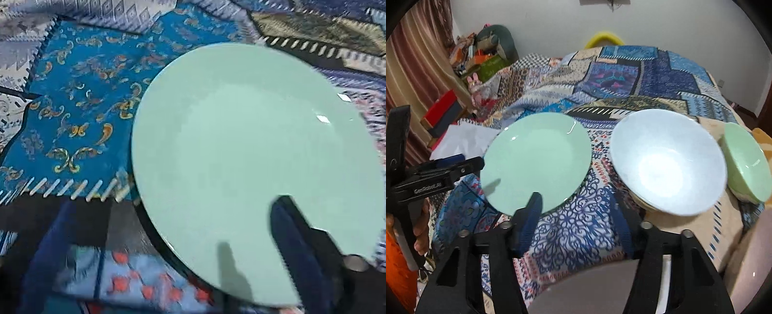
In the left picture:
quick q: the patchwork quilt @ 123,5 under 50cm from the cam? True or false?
true
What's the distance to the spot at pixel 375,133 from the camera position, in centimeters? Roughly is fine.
23
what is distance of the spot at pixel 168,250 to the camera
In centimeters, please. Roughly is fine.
16
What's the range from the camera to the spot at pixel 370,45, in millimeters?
366
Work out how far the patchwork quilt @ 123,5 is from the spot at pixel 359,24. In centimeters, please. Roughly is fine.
36
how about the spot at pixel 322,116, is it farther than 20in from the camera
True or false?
false
